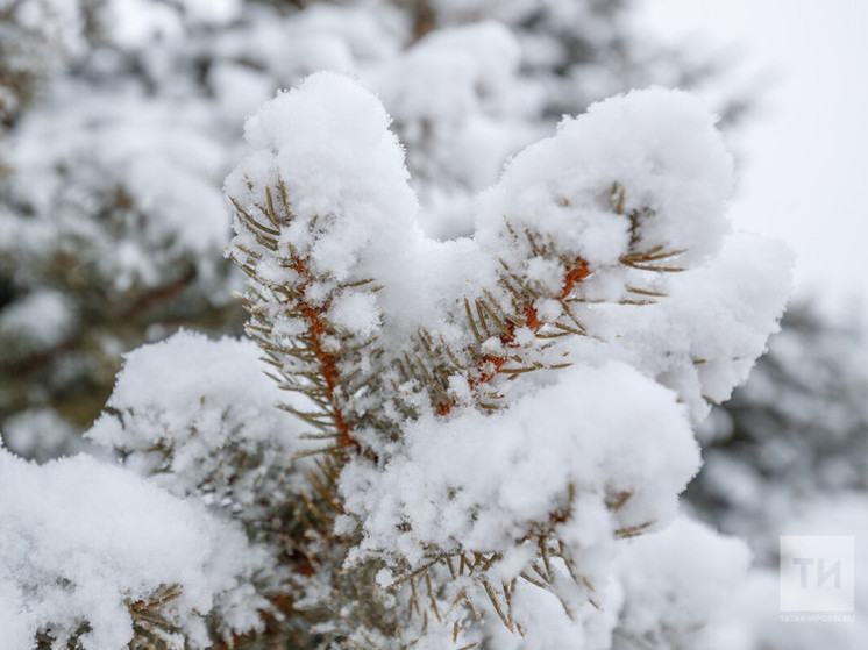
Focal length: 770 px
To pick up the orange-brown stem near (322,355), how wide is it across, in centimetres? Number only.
0.4
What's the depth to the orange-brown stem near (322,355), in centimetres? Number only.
20.4
